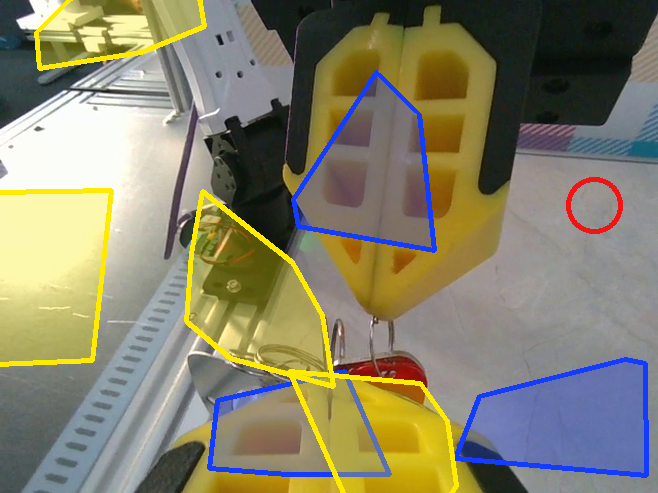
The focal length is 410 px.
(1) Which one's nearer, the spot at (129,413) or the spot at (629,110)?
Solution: the spot at (129,413)
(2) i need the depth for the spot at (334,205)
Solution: 0.091 m
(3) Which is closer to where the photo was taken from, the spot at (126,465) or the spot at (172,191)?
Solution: the spot at (126,465)
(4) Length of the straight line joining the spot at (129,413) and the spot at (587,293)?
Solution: 0.429 m
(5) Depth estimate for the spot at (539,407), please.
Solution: 0.313 m
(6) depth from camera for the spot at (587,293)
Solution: 0.390 m
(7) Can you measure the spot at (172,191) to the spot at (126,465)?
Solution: 0.347 m
